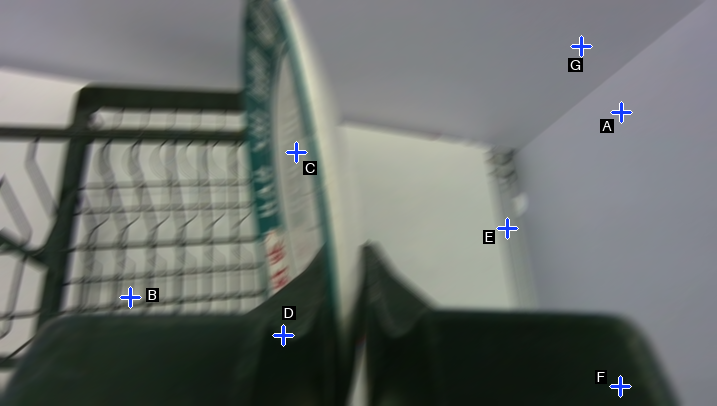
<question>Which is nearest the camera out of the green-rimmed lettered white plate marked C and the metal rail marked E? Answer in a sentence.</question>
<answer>Between the green-rimmed lettered white plate marked C and the metal rail marked E, the one that comes first in depth is the green-rimmed lettered white plate.</answer>
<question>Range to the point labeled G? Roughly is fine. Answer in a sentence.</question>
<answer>The point labeled G has a depth from the camera of 51 centimetres.</answer>
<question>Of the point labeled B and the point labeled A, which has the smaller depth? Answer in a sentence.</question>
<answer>In this photo, of the point labeled B and the point labeled A, the one closer to the camera is the point labeled B.</answer>
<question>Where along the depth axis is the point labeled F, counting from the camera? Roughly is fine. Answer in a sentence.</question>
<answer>In camera coordinates, the point labeled F has a depth of 3 centimetres.</answer>
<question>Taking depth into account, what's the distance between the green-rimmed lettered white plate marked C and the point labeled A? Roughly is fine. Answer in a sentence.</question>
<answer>The straight-line distance between the green-rimmed lettered white plate marked C and the point labeled A is 55 centimetres.</answer>
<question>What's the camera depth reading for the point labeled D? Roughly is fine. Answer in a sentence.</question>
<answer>Measured from the camera, the point labeled D is 4 centimetres away.</answer>
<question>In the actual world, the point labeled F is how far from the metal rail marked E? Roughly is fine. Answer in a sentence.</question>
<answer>Taking depth into account, the point labeled F and the metal rail marked E are 70 centimetres apart.</answer>
